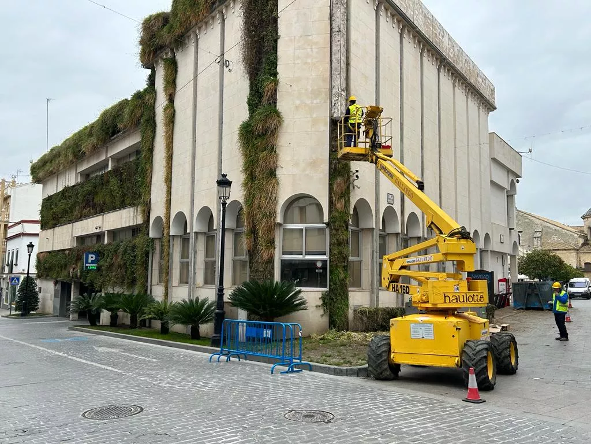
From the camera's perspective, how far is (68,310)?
33.8m

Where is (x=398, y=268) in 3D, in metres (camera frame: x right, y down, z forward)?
(2.34, 1.05, 11.40)

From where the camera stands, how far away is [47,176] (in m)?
41.7

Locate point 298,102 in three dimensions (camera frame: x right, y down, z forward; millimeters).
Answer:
(93, -4268, 17906)

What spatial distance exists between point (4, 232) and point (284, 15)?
57805mm

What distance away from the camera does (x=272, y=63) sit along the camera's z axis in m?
18.4

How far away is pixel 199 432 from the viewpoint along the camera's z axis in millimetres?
6387

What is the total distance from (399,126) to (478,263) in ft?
42.4

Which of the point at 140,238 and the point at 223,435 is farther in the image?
the point at 140,238

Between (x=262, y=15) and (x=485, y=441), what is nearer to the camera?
(x=485, y=441)

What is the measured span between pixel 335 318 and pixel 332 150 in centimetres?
574

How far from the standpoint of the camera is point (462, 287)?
33.2 feet

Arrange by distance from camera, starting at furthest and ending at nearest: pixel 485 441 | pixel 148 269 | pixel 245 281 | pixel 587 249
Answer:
pixel 587 249, pixel 148 269, pixel 245 281, pixel 485 441

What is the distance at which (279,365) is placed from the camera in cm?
1148

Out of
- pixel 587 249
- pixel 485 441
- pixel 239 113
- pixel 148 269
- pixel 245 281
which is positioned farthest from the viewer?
pixel 587 249

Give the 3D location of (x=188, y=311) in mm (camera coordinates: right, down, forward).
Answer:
(-3579, 3000, 16797)

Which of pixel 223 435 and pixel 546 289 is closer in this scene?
pixel 223 435

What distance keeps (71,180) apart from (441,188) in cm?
2743

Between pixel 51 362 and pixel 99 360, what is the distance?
1.17 m

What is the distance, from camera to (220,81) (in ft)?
69.5

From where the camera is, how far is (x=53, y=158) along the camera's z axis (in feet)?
130

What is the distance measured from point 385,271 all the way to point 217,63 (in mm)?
13701

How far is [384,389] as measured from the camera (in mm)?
9367
